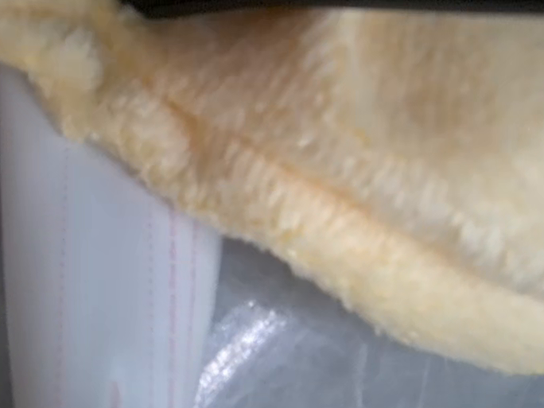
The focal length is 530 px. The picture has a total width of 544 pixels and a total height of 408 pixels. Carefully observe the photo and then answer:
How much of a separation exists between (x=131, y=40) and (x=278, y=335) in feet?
0.195

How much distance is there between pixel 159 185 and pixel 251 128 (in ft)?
0.058

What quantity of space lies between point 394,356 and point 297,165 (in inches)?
2.16

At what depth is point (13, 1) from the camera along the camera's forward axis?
0.271ft

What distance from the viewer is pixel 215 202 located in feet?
0.292

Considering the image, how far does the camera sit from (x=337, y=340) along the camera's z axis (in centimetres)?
11.6

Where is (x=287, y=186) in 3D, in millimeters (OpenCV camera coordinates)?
(1, -3, 87)

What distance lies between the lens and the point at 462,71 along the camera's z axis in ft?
0.272

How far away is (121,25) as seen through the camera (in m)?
0.087

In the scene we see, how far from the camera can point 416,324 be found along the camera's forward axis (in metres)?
0.099

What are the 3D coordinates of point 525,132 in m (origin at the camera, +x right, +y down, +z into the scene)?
(0.031, -0.009, 0.083)

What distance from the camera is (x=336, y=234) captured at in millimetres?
89

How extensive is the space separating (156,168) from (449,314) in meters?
0.052

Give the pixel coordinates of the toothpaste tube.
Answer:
(106, 324)

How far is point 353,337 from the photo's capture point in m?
0.118
